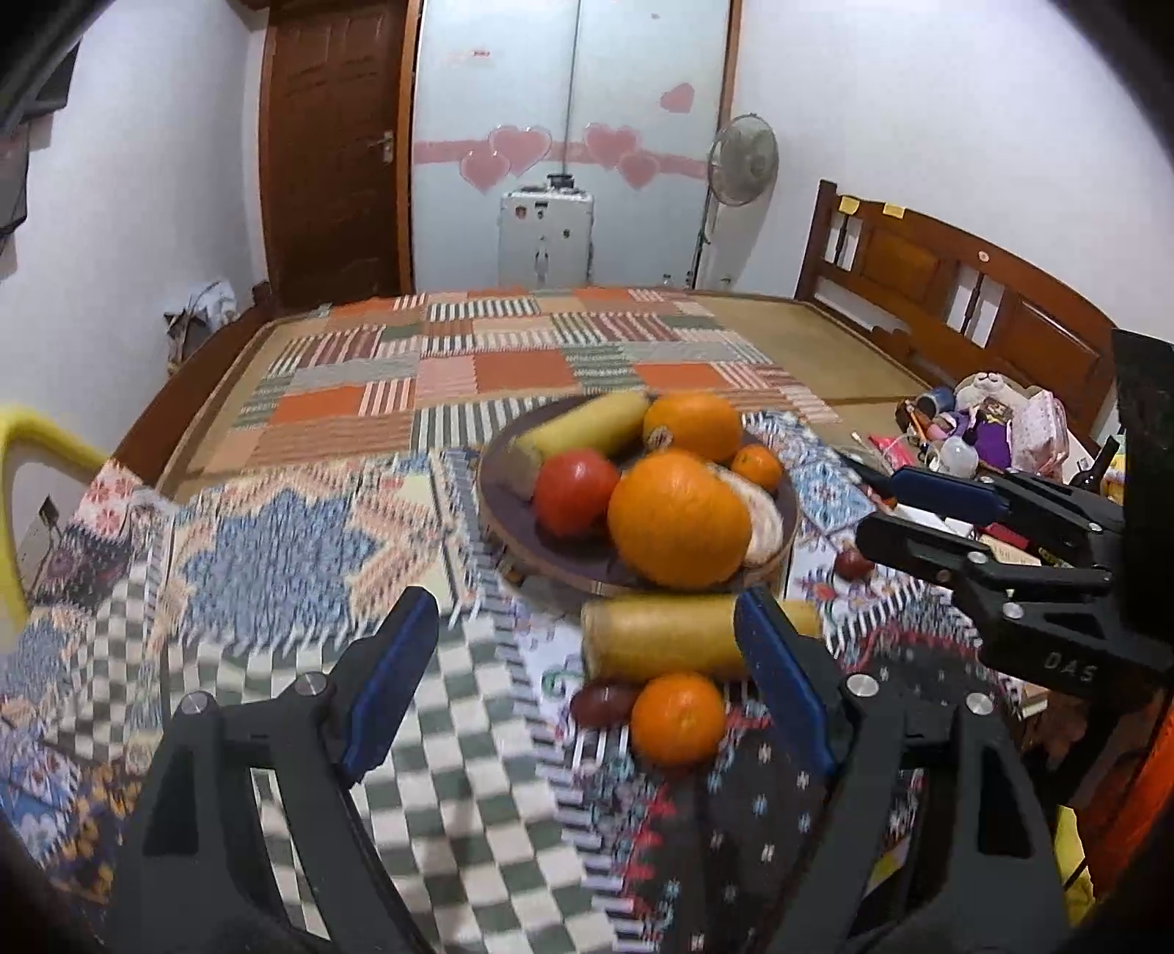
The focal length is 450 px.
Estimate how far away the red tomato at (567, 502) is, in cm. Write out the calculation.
Actual size ~ 4.7 cm
Edges: (555, 535), (589, 449)
Size in the image = sqrt((589 - 555)**2 + (535 - 449)**2) = 92 px
Depth = focal length * actual size / size in the image = 450 * 4.7 / 92 = 23.0 cm
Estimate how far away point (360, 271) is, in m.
2.222
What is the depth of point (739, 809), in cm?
13.6
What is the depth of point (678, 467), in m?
0.192
